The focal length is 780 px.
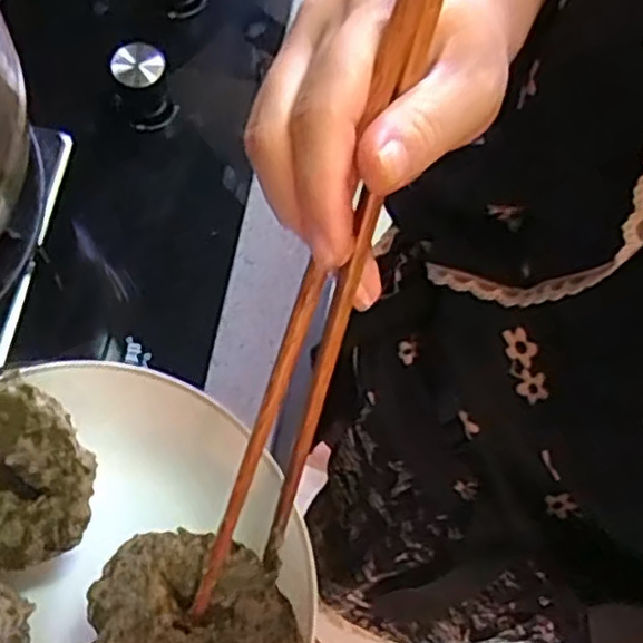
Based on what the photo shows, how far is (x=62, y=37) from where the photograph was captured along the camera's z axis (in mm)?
614

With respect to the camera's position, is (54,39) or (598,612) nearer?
(598,612)

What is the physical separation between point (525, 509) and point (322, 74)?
217 mm

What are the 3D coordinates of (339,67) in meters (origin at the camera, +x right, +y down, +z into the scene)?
(0.005, -0.074, 0.241)

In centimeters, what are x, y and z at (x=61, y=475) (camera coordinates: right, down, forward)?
(-10.7, 6.3, 30.9)

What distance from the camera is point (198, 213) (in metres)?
0.588

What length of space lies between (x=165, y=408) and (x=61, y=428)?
52 mm

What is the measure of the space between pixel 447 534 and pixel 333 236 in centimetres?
25.5

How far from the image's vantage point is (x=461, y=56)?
259 millimetres

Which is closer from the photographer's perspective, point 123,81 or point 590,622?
point 590,622

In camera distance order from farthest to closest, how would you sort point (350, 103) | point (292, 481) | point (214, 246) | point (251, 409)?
point (214, 246)
point (251, 409)
point (292, 481)
point (350, 103)

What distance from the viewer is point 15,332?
0.527 metres

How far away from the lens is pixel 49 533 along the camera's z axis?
31.1 centimetres

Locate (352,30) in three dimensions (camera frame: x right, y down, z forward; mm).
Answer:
(9, -85, 245)

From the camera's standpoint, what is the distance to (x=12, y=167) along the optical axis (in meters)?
0.429

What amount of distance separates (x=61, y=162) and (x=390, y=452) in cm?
32.8

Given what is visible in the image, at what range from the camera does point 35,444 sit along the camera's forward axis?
309mm

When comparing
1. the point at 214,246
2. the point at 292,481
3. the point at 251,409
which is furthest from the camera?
the point at 214,246

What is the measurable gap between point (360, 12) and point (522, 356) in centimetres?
17.2

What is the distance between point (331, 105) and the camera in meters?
0.238

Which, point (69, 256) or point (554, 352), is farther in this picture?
point (69, 256)

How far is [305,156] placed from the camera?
0.789 ft

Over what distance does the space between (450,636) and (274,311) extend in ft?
0.863
